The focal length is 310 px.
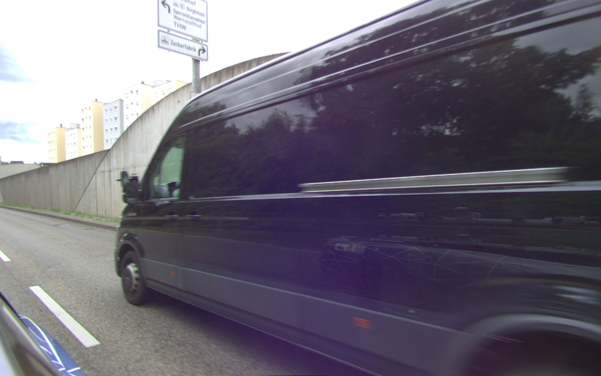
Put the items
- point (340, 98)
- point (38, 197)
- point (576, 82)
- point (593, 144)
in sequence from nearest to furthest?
1. point (593, 144)
2. point (576, 82)
3. point (340, 98)
4. point (38, 197)

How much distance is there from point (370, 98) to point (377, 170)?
43 cm

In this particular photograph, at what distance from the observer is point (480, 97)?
1.58m

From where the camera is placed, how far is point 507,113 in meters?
1.36

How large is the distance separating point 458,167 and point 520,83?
0.45 m

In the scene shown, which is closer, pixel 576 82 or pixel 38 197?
pixel 576 82

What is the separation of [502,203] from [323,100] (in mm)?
1256

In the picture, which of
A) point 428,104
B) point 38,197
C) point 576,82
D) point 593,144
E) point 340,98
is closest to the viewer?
point 593,144

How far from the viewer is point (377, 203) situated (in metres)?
1.81

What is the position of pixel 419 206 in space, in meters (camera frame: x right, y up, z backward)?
(0.66, -0.10, -1.66)

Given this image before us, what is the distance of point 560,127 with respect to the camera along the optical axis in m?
1.35

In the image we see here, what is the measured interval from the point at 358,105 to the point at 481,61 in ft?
2.27

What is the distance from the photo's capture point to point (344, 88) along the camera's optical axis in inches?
83.1

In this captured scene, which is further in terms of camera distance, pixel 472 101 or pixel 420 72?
pixel 420 72

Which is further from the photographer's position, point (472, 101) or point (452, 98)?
point (452, 98)

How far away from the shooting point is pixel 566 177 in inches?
51.8

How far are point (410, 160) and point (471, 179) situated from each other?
32 centimetres

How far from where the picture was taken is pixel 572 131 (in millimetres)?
1264

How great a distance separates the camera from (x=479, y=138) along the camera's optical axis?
4.99ft

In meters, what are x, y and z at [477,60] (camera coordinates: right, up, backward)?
(0.83, 0.56, -1.43)

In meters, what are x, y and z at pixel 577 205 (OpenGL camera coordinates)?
(1.12, -0.07, -1.25)

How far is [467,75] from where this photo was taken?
5.23 feet

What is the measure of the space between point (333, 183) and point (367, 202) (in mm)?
309
